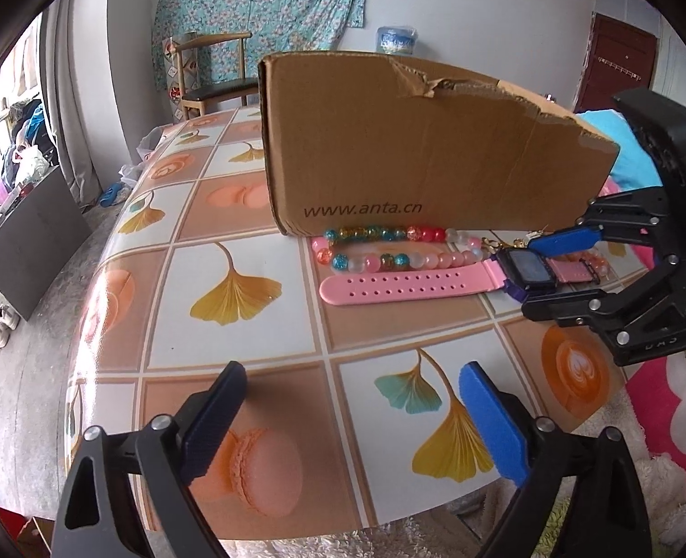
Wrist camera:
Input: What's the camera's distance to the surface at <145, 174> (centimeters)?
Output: 27.0 centimetres
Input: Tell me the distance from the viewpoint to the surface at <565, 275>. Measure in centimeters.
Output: 17.7 centimetres
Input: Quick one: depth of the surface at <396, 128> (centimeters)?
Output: 13.9 centimetres
